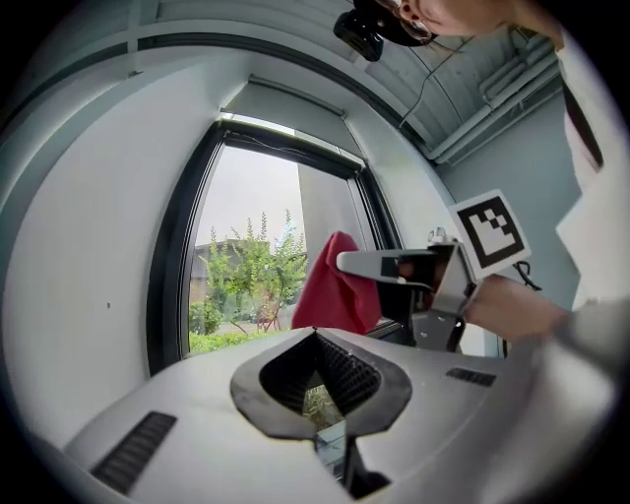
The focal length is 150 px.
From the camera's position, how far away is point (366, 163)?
732mm

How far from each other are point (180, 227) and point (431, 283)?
17.00 inches

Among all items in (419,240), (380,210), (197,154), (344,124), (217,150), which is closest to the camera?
(197,154)

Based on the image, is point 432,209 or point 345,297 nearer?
point 345,297

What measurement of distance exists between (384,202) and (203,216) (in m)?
0.737

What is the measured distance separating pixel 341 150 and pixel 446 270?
811mm

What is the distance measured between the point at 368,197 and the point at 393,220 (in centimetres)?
16.2

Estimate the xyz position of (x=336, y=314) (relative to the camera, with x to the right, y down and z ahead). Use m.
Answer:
(0.028, 0.075, 0.170)

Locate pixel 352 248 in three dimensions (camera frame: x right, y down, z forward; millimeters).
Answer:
(52, -5, 189)

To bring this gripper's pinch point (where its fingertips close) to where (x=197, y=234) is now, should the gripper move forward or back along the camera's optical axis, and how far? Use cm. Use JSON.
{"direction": "forward", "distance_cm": 26.9}

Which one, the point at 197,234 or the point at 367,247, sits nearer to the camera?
the point at 197,234

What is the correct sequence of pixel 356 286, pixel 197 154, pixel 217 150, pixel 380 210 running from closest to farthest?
pixel 356 286 < pixel 197 154 < pixel 217 150 < pixel 380 210

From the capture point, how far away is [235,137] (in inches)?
18.08

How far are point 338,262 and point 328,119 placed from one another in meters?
1.053

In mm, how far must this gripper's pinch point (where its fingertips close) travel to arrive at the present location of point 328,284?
71

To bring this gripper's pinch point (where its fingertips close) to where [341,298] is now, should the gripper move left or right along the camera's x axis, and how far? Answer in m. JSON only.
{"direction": "right", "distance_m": 0.026}

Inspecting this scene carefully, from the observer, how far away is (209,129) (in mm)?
363

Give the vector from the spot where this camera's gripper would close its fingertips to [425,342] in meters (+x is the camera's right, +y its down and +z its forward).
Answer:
(0.101, 0.033, 0.001)

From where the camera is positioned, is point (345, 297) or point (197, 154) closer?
point (345, 297)

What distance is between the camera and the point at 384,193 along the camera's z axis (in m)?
0.654

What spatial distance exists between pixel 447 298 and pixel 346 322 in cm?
11.2

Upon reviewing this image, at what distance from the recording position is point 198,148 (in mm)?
326

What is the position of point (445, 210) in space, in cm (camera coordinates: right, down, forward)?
(47.8, -15.4, 42.1)

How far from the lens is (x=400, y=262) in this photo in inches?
4.99

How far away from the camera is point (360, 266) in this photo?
0.154 m

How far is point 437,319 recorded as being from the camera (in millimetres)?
106

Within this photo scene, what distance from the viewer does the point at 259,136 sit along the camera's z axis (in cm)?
48.9
